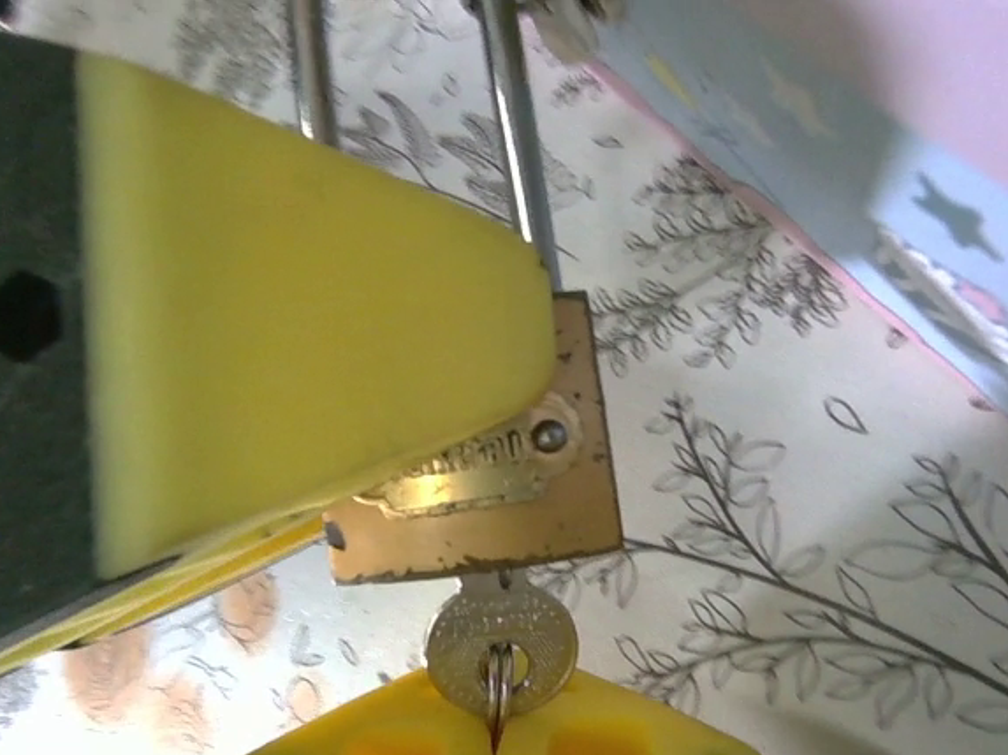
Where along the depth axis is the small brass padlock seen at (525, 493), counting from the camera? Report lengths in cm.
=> 6.4 cm
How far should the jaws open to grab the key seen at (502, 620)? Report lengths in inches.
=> 0.6 in
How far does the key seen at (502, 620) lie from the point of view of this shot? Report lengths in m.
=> 0.069 m
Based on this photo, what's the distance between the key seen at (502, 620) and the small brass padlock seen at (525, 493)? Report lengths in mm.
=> 15 mm
